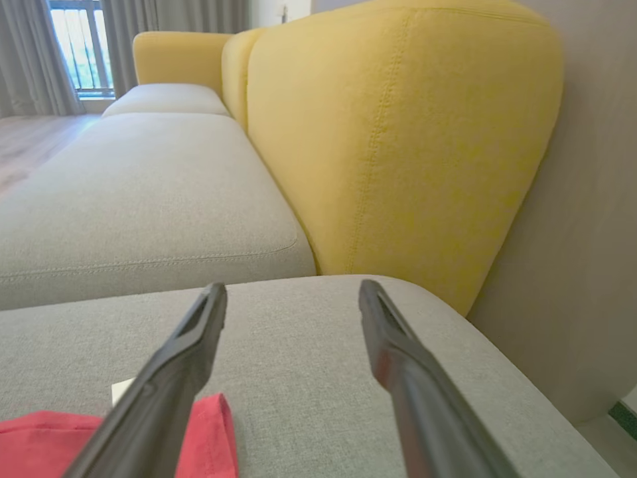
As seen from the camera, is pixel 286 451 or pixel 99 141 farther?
pixel 99 141

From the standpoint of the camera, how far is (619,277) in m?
0.45

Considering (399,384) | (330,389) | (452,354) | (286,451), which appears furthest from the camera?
(452,354)

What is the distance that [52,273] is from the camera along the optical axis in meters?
0.40

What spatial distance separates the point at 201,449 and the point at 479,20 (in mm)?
507

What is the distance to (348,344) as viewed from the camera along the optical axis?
293mm

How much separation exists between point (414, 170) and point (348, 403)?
31.8cm

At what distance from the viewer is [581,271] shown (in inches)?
19.30

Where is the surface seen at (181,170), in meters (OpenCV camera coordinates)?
(-0.289, -0.145, 0.676)

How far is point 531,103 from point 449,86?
12.5 centimetres

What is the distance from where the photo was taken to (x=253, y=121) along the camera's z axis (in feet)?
4.03

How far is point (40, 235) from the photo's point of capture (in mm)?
430

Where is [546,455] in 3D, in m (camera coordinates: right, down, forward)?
(0.163, 0.155, 0.230)

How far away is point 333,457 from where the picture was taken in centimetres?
19.9

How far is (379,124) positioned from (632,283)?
0.39m

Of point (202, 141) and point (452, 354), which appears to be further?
point (202, 141)

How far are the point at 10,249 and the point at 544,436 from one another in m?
0.63

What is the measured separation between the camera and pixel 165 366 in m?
0.07

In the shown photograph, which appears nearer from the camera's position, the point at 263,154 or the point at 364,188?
the point at 364,188

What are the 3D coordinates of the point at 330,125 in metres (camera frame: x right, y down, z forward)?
(0.017, -0.170, 0.508)

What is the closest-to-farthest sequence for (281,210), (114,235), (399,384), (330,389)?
(399,384), (330,389), (114,235), (281,210)

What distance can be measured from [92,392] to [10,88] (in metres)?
3.77

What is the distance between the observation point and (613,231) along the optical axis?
0.45 m
